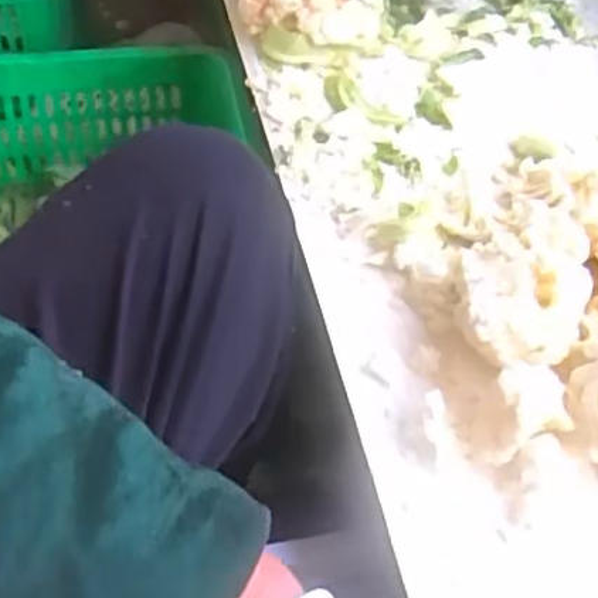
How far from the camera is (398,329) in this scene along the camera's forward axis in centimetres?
60.1

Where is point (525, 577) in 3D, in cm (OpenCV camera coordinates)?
(12.8, 15.3, 51.5)

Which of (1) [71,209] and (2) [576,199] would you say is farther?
(2) [576,199]

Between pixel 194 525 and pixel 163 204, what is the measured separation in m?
0.184

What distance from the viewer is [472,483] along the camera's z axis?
21.10 inches

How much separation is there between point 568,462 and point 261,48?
1.472 ft

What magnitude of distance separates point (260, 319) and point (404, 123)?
279 mm

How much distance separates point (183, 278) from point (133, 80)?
18.93 inches

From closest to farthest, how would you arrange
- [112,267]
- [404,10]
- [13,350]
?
1. [13,350]
2. [112,267]
3. [404,10]

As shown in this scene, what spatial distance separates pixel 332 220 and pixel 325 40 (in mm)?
196

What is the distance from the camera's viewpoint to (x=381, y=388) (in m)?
0.578

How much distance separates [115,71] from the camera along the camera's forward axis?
0.889m

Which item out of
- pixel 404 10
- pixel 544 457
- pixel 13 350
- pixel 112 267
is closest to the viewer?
pixel 13 350

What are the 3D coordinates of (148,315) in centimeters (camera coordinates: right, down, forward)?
(-8.2, 0.7, 48.9)

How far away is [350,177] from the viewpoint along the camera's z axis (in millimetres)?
675

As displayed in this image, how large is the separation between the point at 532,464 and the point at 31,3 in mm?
809

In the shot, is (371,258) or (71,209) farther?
(371,258)

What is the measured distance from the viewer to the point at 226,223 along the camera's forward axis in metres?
0.491

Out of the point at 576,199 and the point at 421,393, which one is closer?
the point at 421,393

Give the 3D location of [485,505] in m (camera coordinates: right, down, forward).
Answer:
(0.110, 0.118, 0.532)

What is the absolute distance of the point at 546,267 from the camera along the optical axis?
0.562 meters

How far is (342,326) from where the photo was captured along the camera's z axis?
604 mm

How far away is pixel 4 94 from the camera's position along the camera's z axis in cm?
90.1
